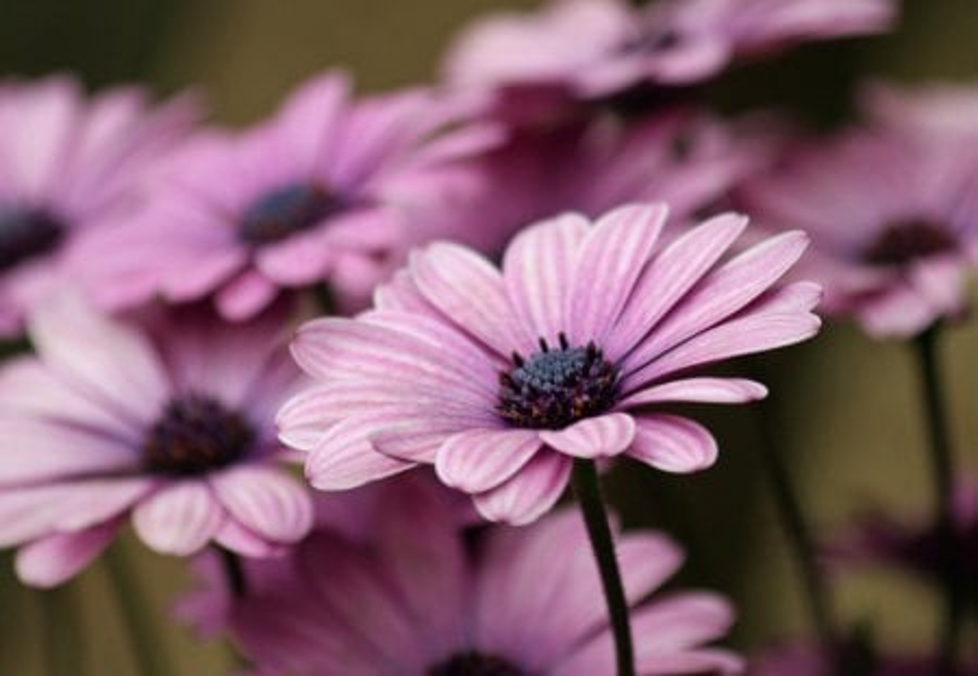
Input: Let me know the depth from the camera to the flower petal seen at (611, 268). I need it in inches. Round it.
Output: Approx. 12 in
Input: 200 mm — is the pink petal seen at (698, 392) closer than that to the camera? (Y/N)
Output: N
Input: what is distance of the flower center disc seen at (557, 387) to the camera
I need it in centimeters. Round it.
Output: Approx. 31 cm
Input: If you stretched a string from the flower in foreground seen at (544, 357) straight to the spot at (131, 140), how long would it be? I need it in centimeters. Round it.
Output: Approx. 13 cm
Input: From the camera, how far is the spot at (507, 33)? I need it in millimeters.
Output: Approx. 443 mm
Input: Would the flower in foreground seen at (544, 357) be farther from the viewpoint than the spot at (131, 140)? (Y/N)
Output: N
